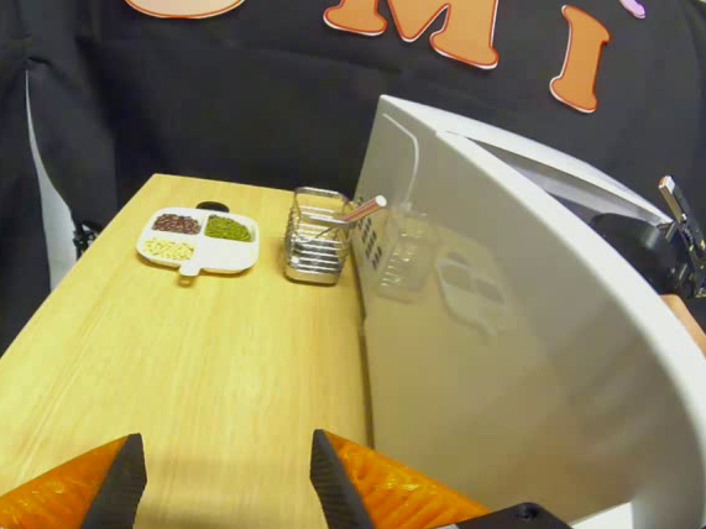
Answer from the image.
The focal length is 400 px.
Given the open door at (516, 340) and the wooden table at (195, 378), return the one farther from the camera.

The wooden table.

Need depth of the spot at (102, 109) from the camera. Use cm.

69.0 cm.

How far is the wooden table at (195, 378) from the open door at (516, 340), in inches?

10.9 in.

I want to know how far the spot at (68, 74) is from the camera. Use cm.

59.2 cm.

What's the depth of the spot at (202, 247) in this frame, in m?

0.498 m.

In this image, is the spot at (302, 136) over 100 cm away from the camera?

No.

